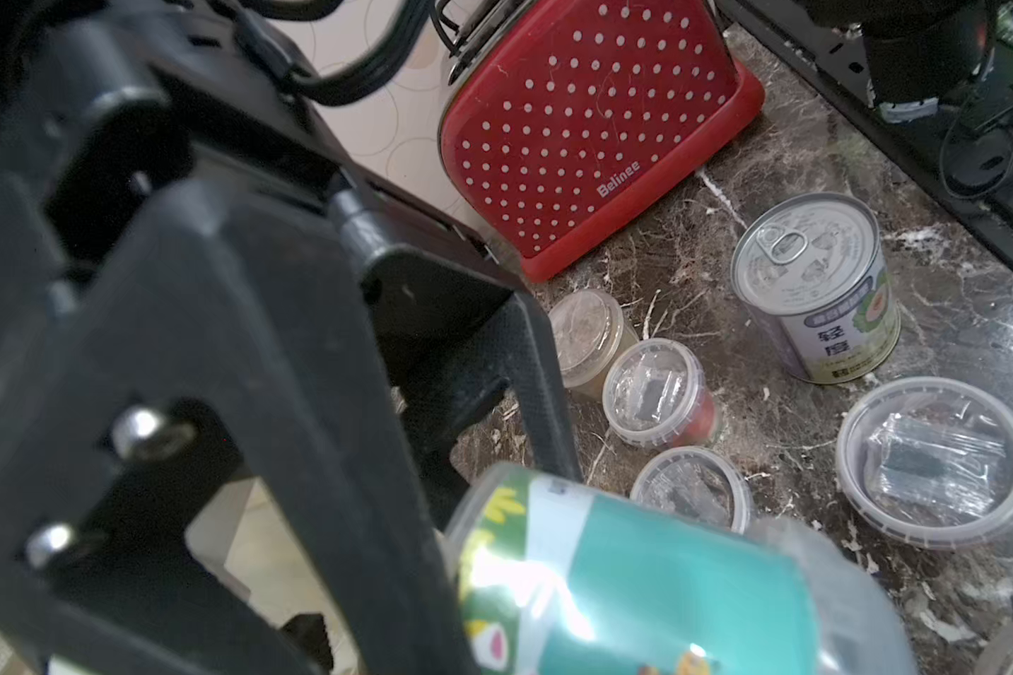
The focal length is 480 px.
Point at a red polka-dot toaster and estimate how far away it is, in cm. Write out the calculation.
Location: (605, 97)
Edges: (523, 12), (666, 191)
Size in the image = sqrt((666 - 523)^2 + (191 - 12)^2) = 229 px
Physical size: about 18.2 cm
Depth = focal length * physical size / size in the image = 480 * 18.2 / 229 = 38.1 cm
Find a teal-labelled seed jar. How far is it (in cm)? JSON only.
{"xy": [643, 630], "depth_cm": 6.3}
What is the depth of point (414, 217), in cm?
10.2
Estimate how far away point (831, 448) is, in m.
0.28
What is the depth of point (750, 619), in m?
0.06
